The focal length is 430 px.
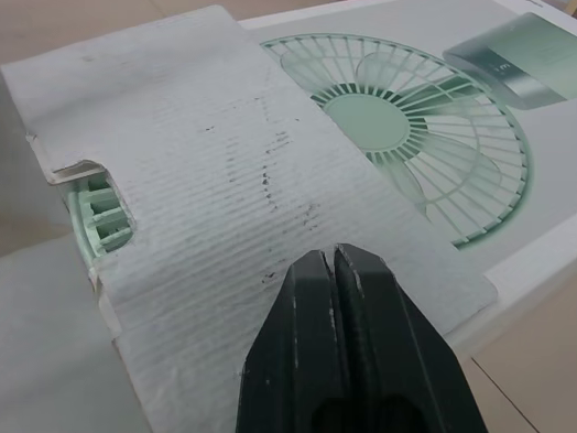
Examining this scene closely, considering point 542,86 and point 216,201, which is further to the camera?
point 542,86

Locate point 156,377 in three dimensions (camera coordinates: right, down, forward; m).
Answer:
(-0.026, 0.032, 0.085)

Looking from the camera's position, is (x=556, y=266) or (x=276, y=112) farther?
(x=276, y=112)

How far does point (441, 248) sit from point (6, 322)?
0.552 ft

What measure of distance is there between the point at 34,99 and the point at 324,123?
0.291 feet

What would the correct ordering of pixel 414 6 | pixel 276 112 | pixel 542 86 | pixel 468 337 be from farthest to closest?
1. pixel 414 6
2. pixel 542 86
3. pixel 276 112
4. pixel 468 337

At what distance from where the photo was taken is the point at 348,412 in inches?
2.44

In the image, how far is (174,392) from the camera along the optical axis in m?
0.084

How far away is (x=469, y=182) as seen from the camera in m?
0.132

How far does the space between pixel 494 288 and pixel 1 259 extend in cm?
19.7

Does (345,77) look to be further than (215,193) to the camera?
Yes

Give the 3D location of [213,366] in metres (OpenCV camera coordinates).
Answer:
(-0.015, 0.030, 0.087)

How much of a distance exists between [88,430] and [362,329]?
131 millimetres

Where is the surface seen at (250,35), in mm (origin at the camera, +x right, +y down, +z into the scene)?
(-15, -69, 168)

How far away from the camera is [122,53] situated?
0.494 ft

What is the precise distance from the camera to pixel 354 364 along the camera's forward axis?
0.067 metres

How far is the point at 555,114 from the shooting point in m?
0.159

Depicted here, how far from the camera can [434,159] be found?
13.8cm

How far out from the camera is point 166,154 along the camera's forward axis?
0.123 m

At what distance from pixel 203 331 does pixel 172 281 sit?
1.4cm

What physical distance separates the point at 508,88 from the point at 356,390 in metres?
0.147

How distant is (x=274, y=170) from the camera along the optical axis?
123 millimetres

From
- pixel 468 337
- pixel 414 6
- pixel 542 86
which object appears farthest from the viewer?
pixel 414 6
